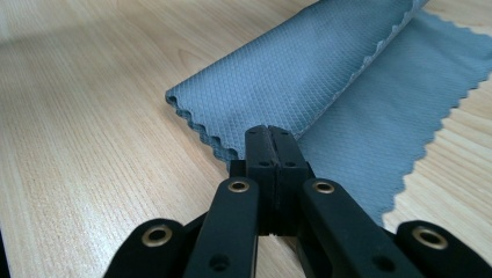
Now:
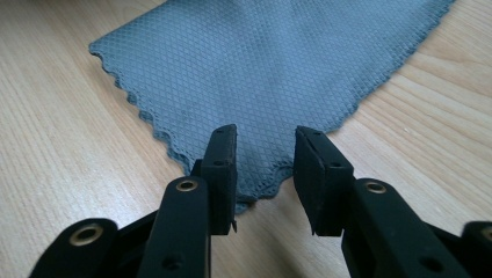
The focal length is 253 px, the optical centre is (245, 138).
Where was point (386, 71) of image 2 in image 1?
[434, 126]
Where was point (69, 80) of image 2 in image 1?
[157, 133]
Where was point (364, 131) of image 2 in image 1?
[425, 181]
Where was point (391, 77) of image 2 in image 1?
[439, 131]
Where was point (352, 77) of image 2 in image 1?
[404, 131]
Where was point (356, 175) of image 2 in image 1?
hidden
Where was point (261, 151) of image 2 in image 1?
hidden
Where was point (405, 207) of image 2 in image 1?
on the gripper
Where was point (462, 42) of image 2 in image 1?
out of view
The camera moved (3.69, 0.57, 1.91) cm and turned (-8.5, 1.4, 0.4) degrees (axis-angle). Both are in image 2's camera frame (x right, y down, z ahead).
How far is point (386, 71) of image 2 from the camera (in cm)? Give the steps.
Same point in image 1: (434, 126)
Lens distortion: small
Corrected for the turn = (434, 126) rotated by (8.5, -1.4, -0.4) degrees = (428, 87)
Shift in x = 428 - 386 = 42 px
Pixels from centre = 428 - 245 = 183 px
Depth = (focal length · move right - pixels from centre · move ahead) / shift = (253 · 3.69 - 183 · 1.91) / 42 = (933.57 - 349.53) / 42 = 584.04 / 42 = 13.9 cm
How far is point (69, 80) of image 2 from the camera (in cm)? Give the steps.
Same point in image 1: (157, 133)
Lens distortion: small
Corrected for the turn = (157, 133) rotated by (8.5, -1.4, -0.4) degrees = (149, 96)
Shift in x = 149 - 69 = 80 px
Pixels from centre = 149 - 245 = -96 px
Depth = (focal length · move right - pixels from centre · move ahead) / shift = (253 · 3.69 - (-96) · 1.91) / 80 = (933.57 - (-183.36)) / 80 = 1116.93 / 80 = 14.0 cm
